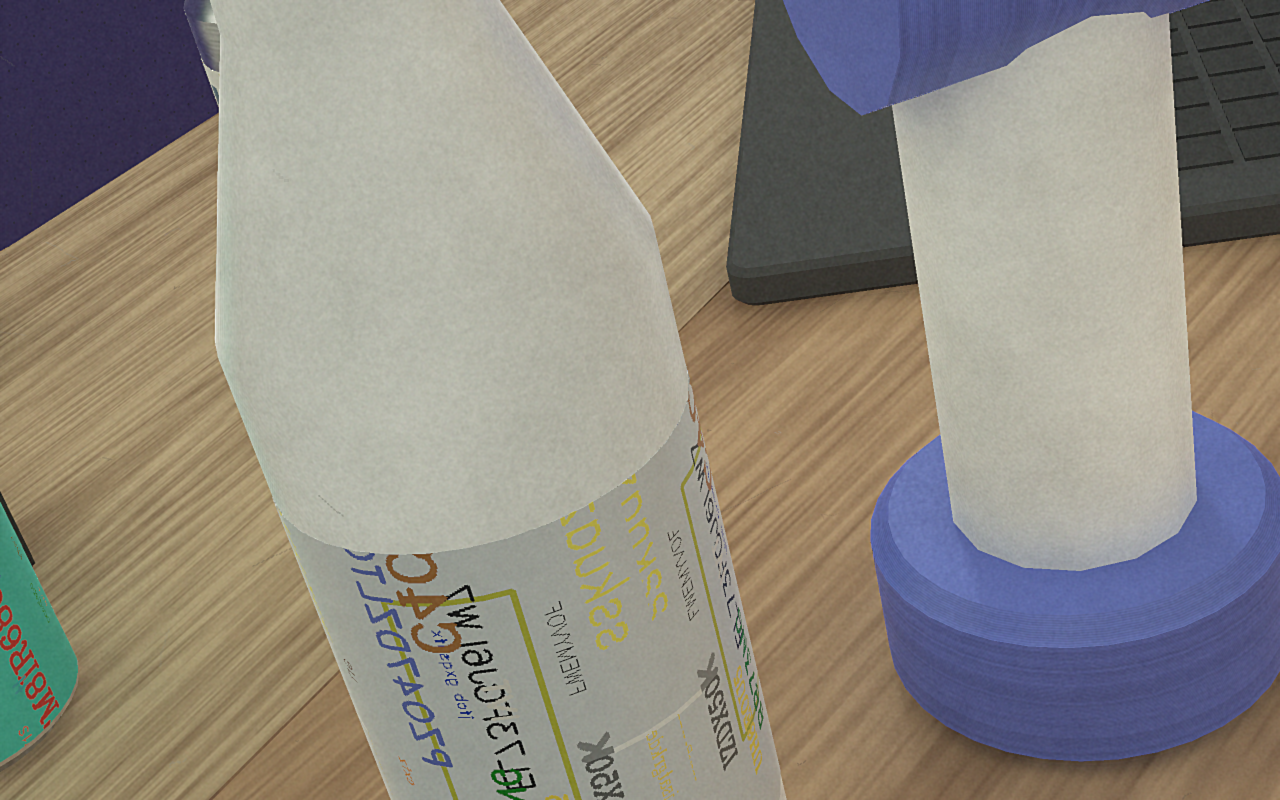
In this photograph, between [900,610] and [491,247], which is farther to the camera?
[900,610]

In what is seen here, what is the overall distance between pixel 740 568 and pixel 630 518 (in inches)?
6.66

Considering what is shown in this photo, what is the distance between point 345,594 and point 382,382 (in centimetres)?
3.7

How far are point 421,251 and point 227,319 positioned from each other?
1.25 inches

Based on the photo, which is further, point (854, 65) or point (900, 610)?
point (900, 610)

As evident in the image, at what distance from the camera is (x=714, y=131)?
599mm

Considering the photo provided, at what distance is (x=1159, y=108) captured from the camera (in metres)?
0.28

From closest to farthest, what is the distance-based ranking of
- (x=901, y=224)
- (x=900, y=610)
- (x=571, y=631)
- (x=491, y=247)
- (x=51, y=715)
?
(x=491, y=247) < (x=571, y=631) < (x=900, y=610) < (x=51, y=715) < (x=901, y=224)

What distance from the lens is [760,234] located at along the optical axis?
19.87 inches

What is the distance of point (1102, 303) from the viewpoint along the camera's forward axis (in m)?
0.29

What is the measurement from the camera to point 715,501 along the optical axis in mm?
256

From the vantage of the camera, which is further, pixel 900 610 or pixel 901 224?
pixel 901 224

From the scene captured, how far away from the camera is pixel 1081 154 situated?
27.8 centimetres

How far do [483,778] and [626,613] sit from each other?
0.03m

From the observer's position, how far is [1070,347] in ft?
0.97

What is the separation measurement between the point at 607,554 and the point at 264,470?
0.155 feet

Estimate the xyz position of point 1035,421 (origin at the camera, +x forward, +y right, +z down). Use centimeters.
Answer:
(30.5, 6.7, 0.4)

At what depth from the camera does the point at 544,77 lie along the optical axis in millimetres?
223

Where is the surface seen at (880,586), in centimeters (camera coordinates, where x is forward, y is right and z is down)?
(34.3, 4.6, 3.6)

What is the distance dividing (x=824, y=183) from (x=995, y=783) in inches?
9.29

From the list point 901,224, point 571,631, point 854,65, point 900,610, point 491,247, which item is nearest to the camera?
point 491,247

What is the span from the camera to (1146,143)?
0.28 meters

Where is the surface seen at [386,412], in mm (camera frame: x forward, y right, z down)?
(214, -30, 2)
